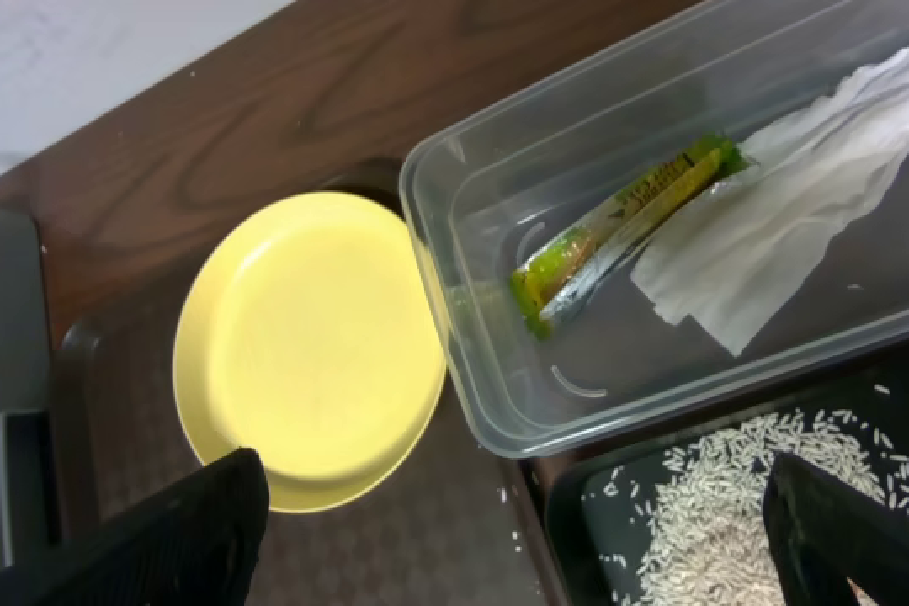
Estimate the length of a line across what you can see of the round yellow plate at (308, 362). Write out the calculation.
Physical size ≈ 18.6 cm
Edges: (262, 211), (345, 502)
Size in the image = √((345 - 262)² + (502 - 211)²) = 303 px
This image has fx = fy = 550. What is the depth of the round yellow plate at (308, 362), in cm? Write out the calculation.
Distance = focal length · physical size / size in the image = 550 · 18.6 / 303 = 33.8 cm
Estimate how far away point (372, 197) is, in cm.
34.3
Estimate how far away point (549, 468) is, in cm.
28.3
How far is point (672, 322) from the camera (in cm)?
26.7
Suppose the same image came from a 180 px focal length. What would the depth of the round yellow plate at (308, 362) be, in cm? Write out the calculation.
Distance = focal length · physical size / size in the image = 180 · 18.6 / 303 = 11.0 cm
